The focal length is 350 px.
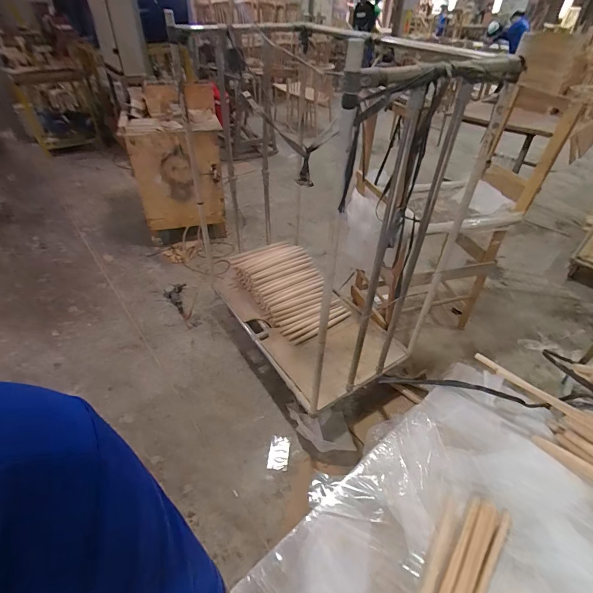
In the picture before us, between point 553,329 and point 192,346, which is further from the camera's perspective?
point 553,329

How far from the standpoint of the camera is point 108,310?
6.680 feet

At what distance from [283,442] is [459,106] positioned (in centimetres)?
134.4

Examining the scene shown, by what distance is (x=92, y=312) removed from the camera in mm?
2036

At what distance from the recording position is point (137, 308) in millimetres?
2030

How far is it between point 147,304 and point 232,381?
752 mm

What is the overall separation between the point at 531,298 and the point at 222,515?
2300 mm

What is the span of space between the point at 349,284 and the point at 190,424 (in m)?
1.18

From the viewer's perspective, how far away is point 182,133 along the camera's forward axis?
6.708 feet

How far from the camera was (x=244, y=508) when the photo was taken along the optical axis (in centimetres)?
129.6

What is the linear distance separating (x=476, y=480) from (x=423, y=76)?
80.8 cm

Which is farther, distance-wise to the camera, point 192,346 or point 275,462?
point 192,346

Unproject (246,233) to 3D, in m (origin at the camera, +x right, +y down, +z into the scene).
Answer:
(-0.423, -0.525, 2.904)

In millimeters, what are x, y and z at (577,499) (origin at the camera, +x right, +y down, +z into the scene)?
(506, 366, 624)

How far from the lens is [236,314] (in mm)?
1932

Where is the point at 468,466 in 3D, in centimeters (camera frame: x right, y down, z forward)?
(32.9, 32.6, 66.4)

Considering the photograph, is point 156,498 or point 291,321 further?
point 291,321

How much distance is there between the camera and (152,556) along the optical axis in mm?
221

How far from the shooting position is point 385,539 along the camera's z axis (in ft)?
1.89

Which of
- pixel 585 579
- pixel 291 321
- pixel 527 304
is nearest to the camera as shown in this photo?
pixel 585 579

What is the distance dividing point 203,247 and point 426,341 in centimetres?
161.7

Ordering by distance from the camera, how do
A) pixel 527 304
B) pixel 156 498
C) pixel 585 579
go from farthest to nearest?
pixel 527 304 → pixel 585 579 → pixel 156 498

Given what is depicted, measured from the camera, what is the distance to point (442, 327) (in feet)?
6.83
